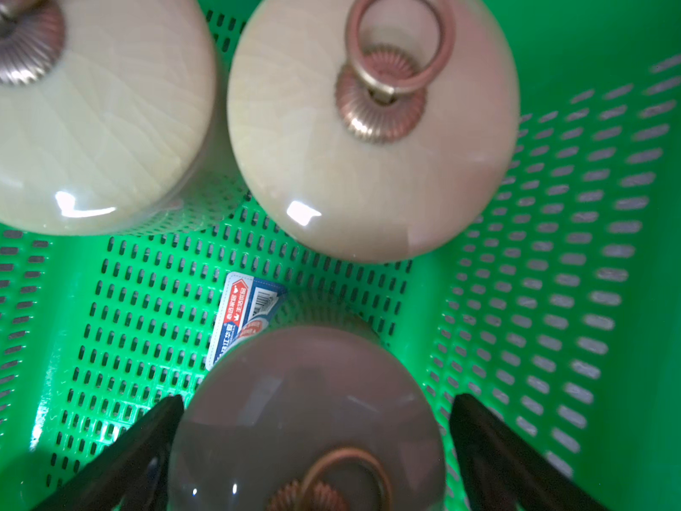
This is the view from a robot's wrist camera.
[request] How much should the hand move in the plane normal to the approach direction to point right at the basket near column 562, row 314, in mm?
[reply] 86 mm to the right; 25 mm up
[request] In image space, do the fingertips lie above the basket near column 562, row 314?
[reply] no
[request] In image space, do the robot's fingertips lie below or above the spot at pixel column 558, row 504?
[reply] above
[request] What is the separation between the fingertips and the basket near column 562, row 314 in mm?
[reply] 91 mm
